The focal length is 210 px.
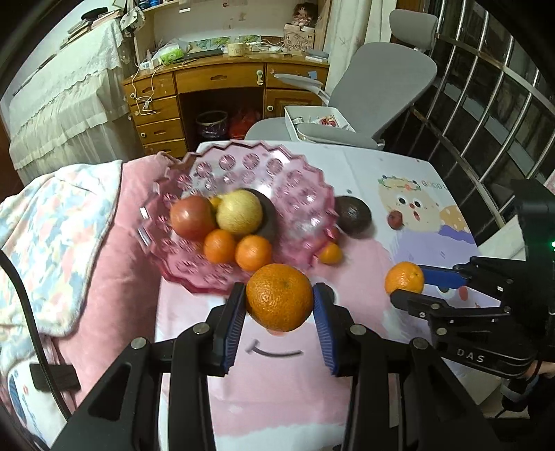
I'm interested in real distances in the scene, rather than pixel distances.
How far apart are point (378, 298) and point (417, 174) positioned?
384 mm

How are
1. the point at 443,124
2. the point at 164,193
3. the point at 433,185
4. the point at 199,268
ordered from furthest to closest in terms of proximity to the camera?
1. the point at 443,124
2. the point at 433,185
3. the point at 164,193
4. the point at 199,268

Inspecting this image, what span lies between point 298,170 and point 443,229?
1.159 feet

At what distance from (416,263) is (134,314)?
61.9cm

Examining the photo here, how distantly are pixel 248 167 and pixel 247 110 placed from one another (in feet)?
4.04

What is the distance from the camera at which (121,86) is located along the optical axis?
0.78m

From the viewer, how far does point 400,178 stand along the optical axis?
44.8 centimetres

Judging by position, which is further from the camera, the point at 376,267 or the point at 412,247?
the point at 412,247

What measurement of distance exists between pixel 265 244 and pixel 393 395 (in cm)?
28.4

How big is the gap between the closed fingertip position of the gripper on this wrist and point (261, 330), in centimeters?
15.6

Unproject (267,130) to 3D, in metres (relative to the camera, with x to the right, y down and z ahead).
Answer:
(-0.040, -0.456, 0.853)

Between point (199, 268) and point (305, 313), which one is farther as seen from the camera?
point (199, 268)

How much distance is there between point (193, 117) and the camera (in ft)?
4.12

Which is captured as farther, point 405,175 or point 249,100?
point 249,100

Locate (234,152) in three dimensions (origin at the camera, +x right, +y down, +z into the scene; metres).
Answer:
(-0.075, -0.148, 0.360)

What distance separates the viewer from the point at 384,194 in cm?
40.9

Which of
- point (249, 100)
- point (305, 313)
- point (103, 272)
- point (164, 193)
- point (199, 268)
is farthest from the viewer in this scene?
point (249, 100)

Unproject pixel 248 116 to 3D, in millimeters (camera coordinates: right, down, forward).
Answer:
(-193, -824, 1307)

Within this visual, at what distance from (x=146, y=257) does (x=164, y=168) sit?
30.7cm

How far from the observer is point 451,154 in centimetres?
51.1

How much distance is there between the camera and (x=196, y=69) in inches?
32.07

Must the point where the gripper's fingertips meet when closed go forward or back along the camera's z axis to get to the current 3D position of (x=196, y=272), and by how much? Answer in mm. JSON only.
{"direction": "forward", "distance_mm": 119}

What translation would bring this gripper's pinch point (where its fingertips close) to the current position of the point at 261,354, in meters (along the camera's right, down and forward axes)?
(-0.019, 0.115, 0.111)

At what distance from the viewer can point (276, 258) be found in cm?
28.7

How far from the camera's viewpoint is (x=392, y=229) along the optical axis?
1.181 feet

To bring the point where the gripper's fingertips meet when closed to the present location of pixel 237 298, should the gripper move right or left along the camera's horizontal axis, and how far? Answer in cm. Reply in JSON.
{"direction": "left", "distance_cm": 1.8}

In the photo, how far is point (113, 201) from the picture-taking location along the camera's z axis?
491 mm
